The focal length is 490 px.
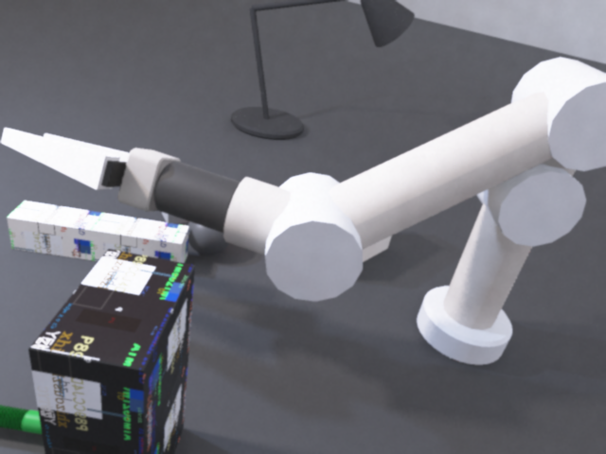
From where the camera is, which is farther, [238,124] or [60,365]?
[238,124]

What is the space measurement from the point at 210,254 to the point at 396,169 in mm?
299

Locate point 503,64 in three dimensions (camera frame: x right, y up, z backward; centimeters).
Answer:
(96.9, 78.6, -236.5)

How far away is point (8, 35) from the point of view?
52.65 inches

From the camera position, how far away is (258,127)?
1009 millimetres

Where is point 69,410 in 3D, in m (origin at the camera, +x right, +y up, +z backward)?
(-0.128, -0.101, -0.267)

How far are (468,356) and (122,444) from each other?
1.240 feet

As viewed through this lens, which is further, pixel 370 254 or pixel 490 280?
pixel 370 254

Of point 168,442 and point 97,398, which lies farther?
point 168,442

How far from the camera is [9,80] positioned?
1.043m

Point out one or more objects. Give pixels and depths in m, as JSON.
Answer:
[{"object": "box", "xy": [116, 359], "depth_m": 0.248}]

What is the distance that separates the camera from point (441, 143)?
0.415 m

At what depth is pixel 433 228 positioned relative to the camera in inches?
31.44

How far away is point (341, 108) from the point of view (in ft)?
4.221

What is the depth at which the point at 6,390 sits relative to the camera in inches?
16.36

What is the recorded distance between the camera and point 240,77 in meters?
1.377

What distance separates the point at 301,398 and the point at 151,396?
21.6cm

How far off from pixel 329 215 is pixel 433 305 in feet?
0.805
